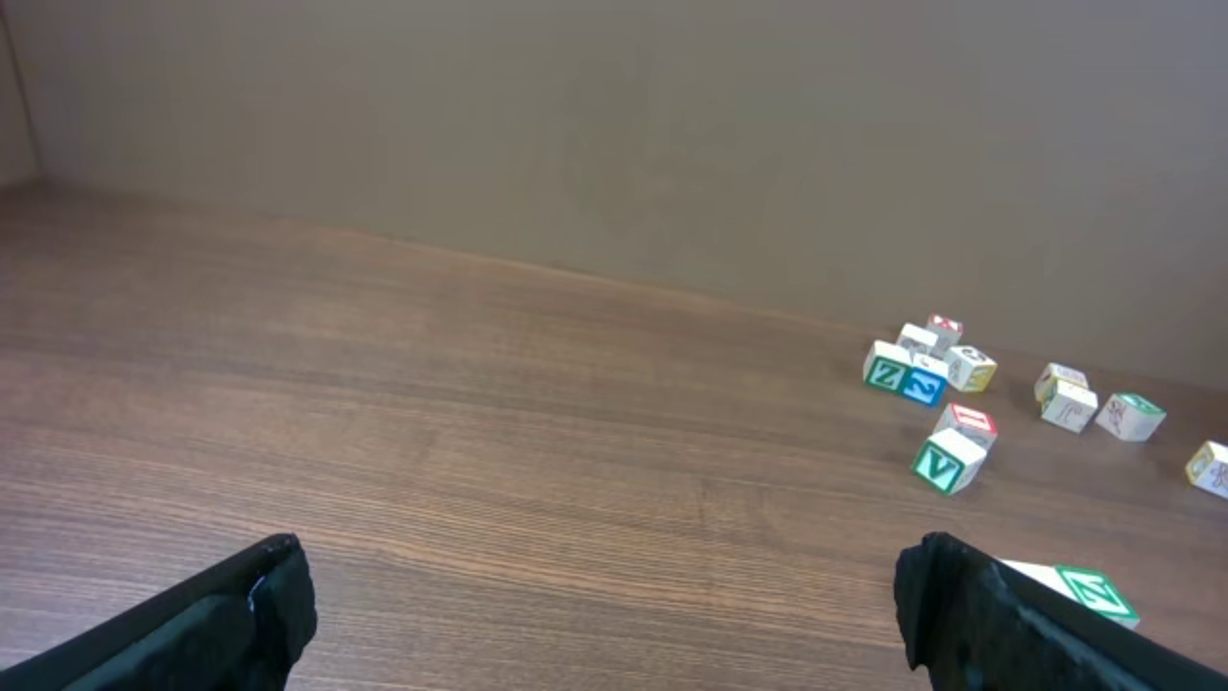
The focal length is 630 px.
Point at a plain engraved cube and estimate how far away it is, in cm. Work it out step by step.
Pixel: (1133, 415)
Edges: (1117, 437), (1144, 397)
Span in the image = √((1144 − 1117)² + (437 − 397)²) = 48 px
Actual span ≈ 4.1 cm
Depth = focal length × actual span / span in the image = 630 × 4.1 / 48 = 53.8 cm
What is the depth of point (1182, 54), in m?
0.51
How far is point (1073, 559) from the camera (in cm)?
38.7
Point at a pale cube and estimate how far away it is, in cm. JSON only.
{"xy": [962, 419], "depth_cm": 45.5}
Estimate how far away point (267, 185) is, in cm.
60.0
